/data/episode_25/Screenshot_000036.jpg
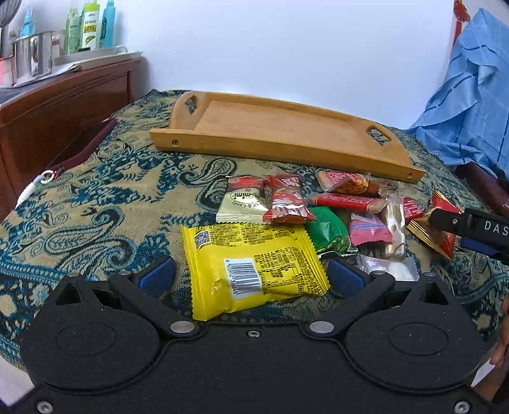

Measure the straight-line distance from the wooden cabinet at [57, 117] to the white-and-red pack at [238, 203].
333 mm
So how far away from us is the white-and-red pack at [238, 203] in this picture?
188 mm
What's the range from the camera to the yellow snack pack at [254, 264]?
146 mm
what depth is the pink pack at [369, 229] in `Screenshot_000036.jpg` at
175 mm
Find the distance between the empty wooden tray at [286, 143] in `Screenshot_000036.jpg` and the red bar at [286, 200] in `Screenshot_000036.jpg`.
111 mm
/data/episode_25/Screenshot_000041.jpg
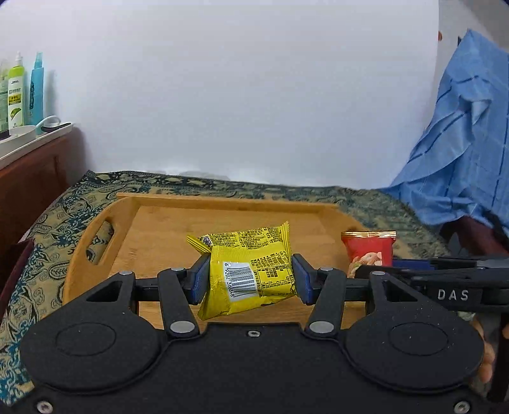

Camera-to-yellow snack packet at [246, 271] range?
133 mm
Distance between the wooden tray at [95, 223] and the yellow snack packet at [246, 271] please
213 mm
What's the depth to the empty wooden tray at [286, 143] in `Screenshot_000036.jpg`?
264 mm
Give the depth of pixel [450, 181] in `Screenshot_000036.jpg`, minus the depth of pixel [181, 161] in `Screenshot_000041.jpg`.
-187 mm
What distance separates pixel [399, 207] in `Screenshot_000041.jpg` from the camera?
531 mm
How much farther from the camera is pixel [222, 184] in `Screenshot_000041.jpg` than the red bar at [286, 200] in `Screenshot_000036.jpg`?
343 mm
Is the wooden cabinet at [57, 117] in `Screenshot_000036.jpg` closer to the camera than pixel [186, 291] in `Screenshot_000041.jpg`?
No
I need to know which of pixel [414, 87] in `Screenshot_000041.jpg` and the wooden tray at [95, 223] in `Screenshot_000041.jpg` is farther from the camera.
Pixel [414, 87] in `Screenshot_000041.jpg`
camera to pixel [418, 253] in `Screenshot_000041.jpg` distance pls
345 mm
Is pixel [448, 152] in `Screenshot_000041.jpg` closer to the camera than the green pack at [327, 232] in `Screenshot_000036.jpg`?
No
